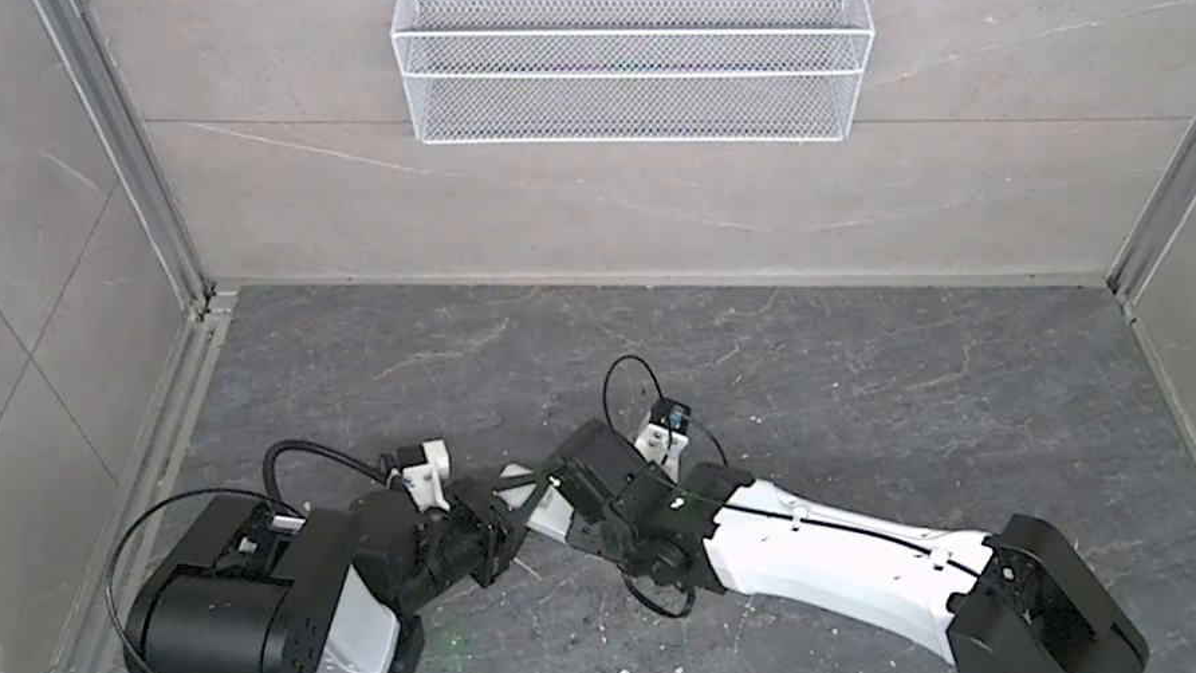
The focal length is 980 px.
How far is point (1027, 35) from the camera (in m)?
1.005
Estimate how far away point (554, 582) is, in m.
0.971
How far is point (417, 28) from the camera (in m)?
0.931
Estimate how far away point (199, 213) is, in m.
1.188
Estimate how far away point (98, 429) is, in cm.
105.3
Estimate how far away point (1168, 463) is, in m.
1.071
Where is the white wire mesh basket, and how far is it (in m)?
(752, 60), 0.902 m
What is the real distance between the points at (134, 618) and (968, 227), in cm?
101.5
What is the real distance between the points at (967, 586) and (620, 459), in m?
0.272
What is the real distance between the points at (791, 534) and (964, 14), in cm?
64.5
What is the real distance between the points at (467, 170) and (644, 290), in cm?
26.2
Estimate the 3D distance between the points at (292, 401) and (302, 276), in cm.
21.3
